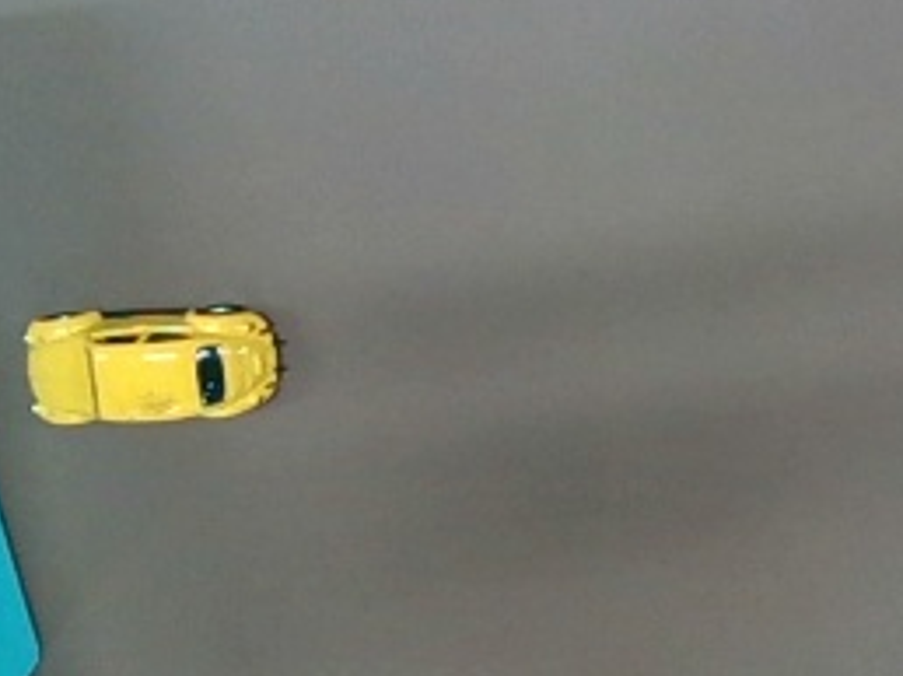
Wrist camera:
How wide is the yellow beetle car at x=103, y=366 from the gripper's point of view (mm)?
Approximately 46 mm.
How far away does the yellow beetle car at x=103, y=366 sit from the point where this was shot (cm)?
Approximately 56.6 cm.
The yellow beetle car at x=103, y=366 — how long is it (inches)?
Approximately 4.1 in.
